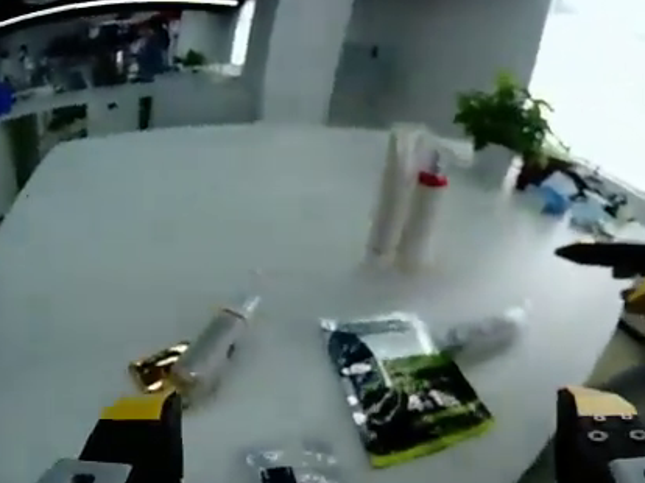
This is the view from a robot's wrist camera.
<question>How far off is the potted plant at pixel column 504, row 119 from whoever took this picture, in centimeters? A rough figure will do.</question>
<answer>90 centimeters</answer>
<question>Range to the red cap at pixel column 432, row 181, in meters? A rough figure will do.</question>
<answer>0.39 meters</answer>
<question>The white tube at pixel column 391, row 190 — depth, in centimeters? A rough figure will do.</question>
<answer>37 centimeters</answer>
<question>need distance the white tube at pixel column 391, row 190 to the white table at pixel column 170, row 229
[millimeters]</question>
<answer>305 millimeters</answer>
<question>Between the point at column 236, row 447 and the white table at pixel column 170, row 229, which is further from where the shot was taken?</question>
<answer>The white table at pixel column 170, row 229</answer>
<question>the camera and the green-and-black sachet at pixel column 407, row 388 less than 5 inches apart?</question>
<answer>No</answer>
